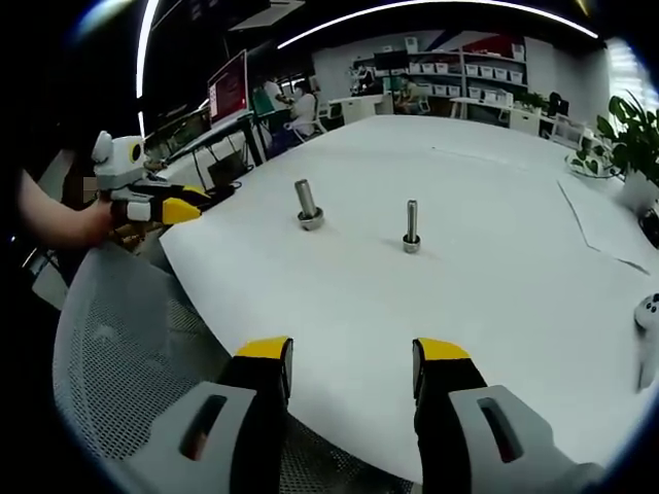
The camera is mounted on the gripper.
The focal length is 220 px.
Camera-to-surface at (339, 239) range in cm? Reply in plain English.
From where the picture was taken, the surface at (339, 239) is about 27.6 centimeters away.

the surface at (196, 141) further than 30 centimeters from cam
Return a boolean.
true

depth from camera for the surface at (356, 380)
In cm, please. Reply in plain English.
The surface at (356, 380) has a depth from the camera of 14.4 centimeters.

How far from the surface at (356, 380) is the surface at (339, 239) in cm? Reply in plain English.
The direct distance between the surface at (339, 239) and the surface at (356, 380) works out to 17.4 centimeters.

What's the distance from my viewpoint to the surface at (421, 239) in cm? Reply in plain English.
The range from the camera to the surface at (421, 239) is 25.0 centimeters.

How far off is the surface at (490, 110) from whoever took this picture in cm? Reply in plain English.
As far as I can tell, the surface at (490, 110) is 287.4 centimeters from the camera.

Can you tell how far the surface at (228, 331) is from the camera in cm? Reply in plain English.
The distance from the camera to the surface at (228, 331) is 19.3 centimeters.

